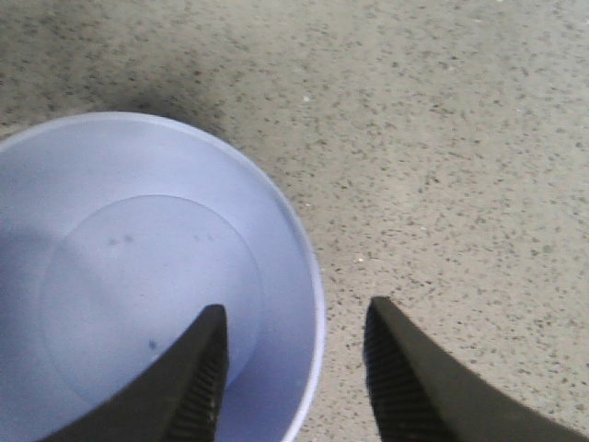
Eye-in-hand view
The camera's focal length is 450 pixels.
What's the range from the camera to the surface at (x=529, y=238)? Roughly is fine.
25 centimeters
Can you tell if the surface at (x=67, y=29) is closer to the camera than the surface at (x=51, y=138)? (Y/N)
N
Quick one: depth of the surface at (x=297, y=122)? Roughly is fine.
25 centimeters
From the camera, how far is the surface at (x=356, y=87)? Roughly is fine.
25 centimeters
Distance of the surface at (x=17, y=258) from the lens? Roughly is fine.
21 centimeters
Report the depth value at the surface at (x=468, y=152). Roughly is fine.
25 centimeters
